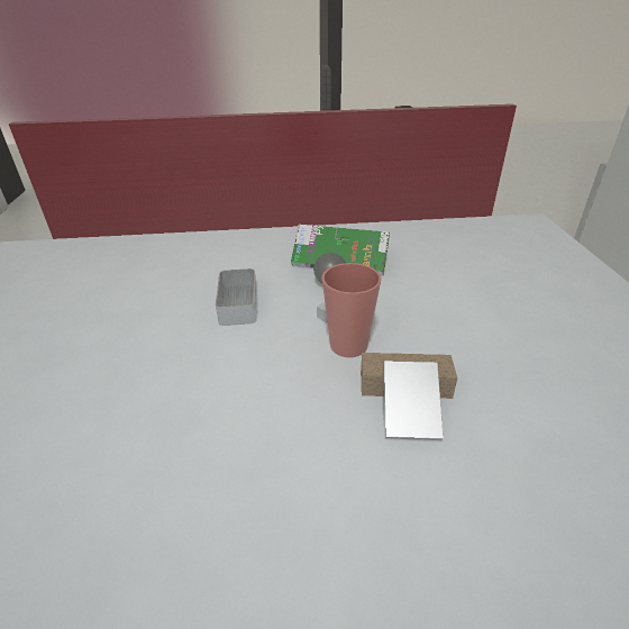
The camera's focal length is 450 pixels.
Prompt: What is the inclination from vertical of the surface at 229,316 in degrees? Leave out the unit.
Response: 0

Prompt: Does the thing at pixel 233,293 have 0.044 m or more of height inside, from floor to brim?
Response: Nope

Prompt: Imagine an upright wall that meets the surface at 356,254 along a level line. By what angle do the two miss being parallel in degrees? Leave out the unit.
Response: 53

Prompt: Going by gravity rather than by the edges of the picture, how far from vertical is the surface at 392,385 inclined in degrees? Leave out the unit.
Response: 62

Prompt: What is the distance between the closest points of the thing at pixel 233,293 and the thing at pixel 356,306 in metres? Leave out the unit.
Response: 0.114

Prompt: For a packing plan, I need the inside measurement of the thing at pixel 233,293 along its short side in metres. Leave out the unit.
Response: 0.052

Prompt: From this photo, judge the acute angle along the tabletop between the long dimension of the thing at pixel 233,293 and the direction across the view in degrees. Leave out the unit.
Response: 84

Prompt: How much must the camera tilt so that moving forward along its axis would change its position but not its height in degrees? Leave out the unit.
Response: 36

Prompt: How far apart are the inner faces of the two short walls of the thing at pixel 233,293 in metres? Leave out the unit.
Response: 0.101

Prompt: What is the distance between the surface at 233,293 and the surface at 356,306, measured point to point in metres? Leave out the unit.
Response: 0.258

